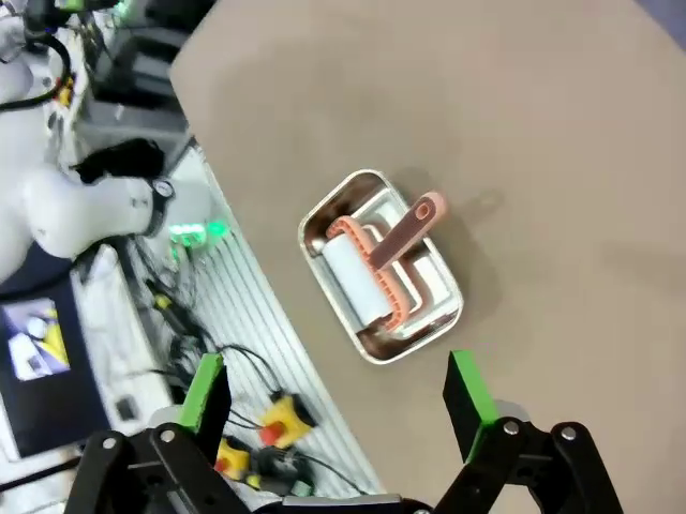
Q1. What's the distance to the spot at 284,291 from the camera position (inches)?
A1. 20.9 in

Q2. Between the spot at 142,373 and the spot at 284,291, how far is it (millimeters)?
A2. 703 mm

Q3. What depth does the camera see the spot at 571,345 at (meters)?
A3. 0.343 m

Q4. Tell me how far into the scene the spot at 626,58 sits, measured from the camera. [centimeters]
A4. 28.7 cm

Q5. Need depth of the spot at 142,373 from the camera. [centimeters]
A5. 96.2 cm

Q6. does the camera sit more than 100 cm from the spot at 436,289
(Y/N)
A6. N

